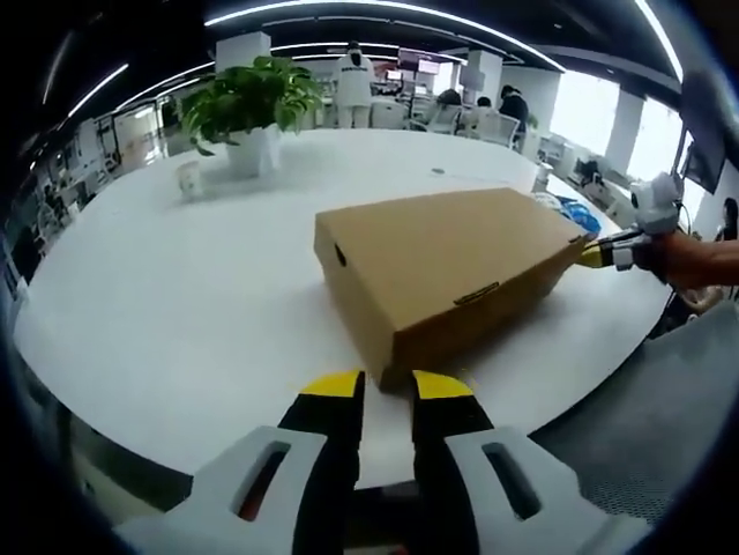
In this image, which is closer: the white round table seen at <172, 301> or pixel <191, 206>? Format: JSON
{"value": "white round table seen at <172, 301>"}
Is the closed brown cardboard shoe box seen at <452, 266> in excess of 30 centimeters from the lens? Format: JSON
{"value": false}
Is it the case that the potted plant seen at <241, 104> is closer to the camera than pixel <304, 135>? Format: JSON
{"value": true}
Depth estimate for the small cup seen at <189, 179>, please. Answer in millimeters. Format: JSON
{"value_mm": 401}
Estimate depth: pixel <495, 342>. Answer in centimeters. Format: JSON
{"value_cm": 23.7}
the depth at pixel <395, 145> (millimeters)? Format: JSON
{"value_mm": 800}
